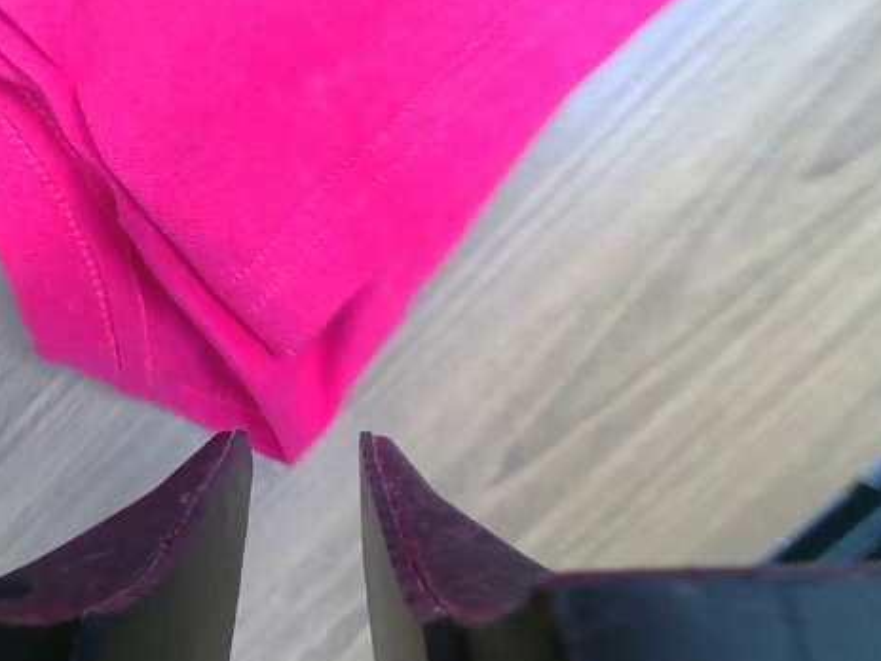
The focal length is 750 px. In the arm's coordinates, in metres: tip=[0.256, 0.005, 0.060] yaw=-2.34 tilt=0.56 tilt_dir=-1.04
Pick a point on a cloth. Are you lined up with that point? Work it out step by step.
Cloth: at (219, 122)
Going straight down, the gripper lands at: (287, 393)
Gap right in the image ≈ -0.012 m
Gap up in the image ≈ 0.062 m
Image right, in the arm's axes = (cos(yaw), sin(yaw)) = (cos(-2.34), sin(-2.34)) = (-0.696, -0.718)
Image up, in the arm's axes = (-sin(yaw), cos(yaw)) = (0.718, -0.696)
Move = gap right × image right + gap up × image up = -0.012 × (-0.696, -0.718) + 0.062 × (0.718, -0.696) = (0.053, -0.035) m
New position = tip + move = (0.256, 0.005) + (0.053, -0.035) = (0.309, -0.030) m
Distance to move = √(0.053² + (-0.035)²) = 0.064 m
Lined up (within 0.02 m)? 0.064 ≥ 0.02, so no
